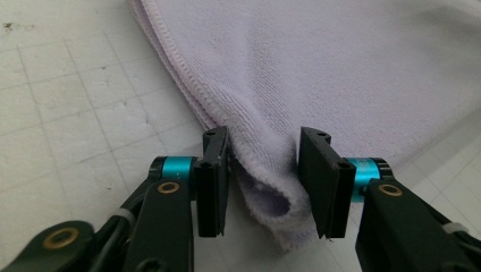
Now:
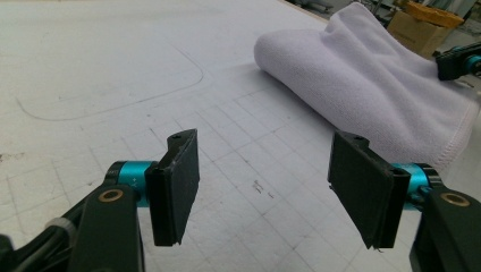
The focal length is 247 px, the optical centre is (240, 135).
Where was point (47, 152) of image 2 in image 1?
[58, 29]
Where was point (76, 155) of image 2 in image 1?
[90, 37]
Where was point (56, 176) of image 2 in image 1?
[68, 54]
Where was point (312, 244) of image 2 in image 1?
hidden
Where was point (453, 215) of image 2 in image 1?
on the gripper
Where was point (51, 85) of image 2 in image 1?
out of view
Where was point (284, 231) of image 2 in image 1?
hidden
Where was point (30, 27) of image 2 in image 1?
out of view
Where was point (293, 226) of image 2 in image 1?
hidden
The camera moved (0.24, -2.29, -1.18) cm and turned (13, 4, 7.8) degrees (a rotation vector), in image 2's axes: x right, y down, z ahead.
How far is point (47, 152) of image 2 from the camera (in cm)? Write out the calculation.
In image 1: (58, 29)
Lens distortion: small
Without the rotation = (58, 29) rotated by (-13, -4, -7.8) degrees = (33, 112)
Disparity in y = 112 − 152 = -40 px
Pixels from centre = 112 − 135 = -23 px
Depth = (focal length × move down − pixels from centre × move ahead) ÷ disparity = (247 × (-2.29) − (-23) × (-1.18)) ÷ (-40) = (-565.63 − 27.14) ÷ (-40) = -592.77 ÷ (-40) = 14.8 cm
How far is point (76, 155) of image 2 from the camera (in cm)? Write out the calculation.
In image 1: (90, 37)
Lens distortion: small
Without the rotation = (90, 37) rotated by (-13, -4, -7.8) degrees = (66, 116)
Disparity in y = 116 − 155 = -39 px
Pixels from centre = 116 − 135 = -19 px
Depth = (focal length × move down − pixels from centre × move ahead) ÷ disparity = (247 × (-2.29) − (-19) × (-1.18)) ÷ (-39) = (-565.63 − 22.42) ÷ (-39) = -588.05 ÷ (-39) = 15.1 cm
